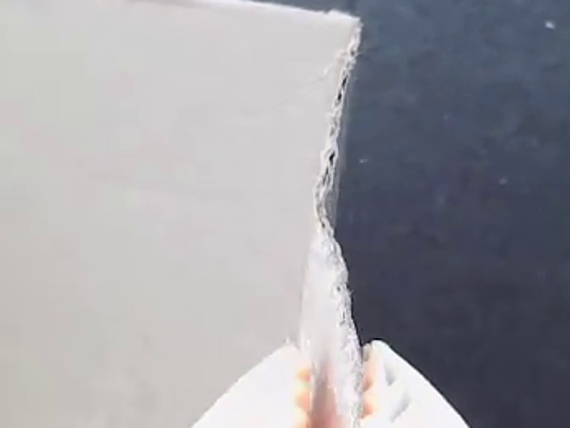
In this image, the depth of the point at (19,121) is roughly 18.6 cm.
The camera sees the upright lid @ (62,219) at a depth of 18.8 cm.
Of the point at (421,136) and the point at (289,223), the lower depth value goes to the point at (289,223).
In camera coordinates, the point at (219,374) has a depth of 18.5 cm.
